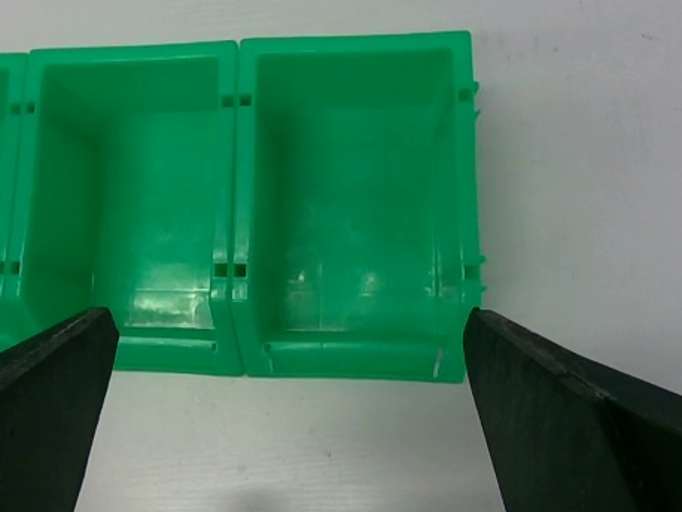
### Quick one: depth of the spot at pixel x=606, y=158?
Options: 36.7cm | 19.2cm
36.7cm

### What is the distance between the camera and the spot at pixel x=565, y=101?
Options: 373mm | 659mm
373mm

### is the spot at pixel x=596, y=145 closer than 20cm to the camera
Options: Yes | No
No

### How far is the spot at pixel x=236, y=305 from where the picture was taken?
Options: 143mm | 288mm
288mm

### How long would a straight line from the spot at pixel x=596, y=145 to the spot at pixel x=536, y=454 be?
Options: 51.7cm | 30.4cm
30.4cm

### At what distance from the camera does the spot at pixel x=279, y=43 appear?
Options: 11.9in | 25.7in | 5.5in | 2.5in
11.9in

